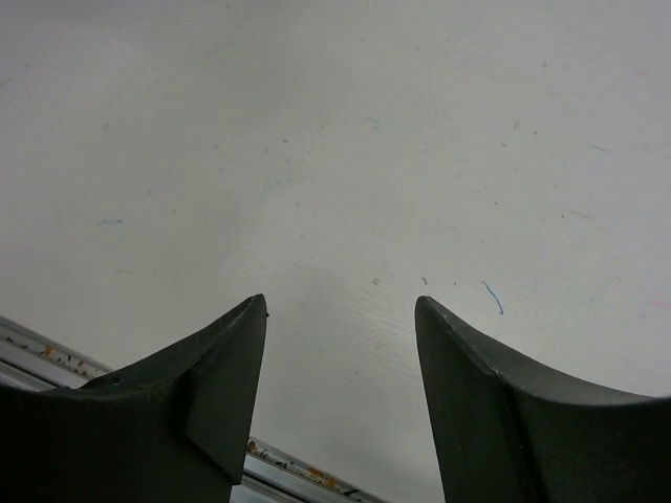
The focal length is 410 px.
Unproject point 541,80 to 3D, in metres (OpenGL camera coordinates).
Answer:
(0.153, 0.138, -0.317)

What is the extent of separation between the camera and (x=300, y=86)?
0.315 m

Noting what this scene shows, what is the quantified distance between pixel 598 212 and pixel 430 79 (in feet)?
0.512

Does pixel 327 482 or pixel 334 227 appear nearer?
pixel 327 482

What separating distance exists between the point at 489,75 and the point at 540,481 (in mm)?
322

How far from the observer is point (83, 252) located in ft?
0.891

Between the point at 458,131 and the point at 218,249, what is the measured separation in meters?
0.191

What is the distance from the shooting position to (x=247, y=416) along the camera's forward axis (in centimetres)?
12.3

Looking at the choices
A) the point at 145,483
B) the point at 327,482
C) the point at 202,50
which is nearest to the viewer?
the point at 145,483

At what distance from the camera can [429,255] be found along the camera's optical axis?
0.271m

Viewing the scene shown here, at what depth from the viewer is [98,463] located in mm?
55

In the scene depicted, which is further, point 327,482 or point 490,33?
point 490,33

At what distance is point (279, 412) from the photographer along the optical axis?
240 millimetres

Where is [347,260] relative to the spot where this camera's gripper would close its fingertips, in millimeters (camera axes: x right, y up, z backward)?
(4, 16, -120)

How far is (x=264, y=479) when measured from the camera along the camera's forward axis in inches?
9.01

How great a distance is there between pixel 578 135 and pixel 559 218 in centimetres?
7.1

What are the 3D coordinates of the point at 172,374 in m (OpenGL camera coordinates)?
(-0.033, -0.023, -0.079)

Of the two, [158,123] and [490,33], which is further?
[490,33]

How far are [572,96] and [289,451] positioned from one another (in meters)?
0.321

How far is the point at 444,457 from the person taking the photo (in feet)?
0.359

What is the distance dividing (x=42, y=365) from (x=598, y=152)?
398 mm

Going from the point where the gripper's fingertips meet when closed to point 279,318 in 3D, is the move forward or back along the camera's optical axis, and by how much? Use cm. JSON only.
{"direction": "forward", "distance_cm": 10.8}

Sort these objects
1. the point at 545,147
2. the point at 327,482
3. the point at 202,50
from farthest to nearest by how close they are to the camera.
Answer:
the point at 202,50
the point at 545,147
the point at 327,482

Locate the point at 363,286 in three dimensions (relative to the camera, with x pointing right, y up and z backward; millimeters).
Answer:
(12, -18, -264)

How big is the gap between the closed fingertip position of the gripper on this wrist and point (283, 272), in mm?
124

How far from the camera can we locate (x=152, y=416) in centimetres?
6.3

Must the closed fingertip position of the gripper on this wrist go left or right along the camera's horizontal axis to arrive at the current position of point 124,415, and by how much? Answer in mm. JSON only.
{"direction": "left", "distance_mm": 28}
